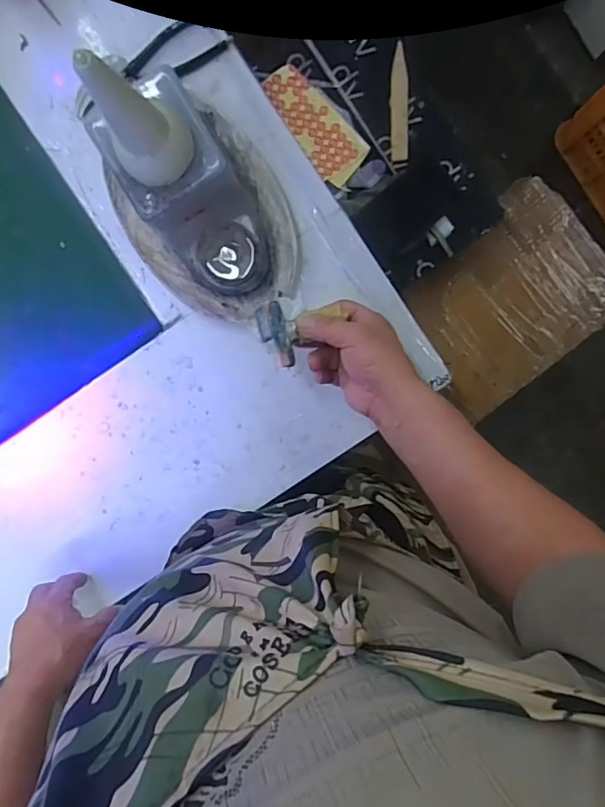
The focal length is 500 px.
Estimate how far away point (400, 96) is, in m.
0.67
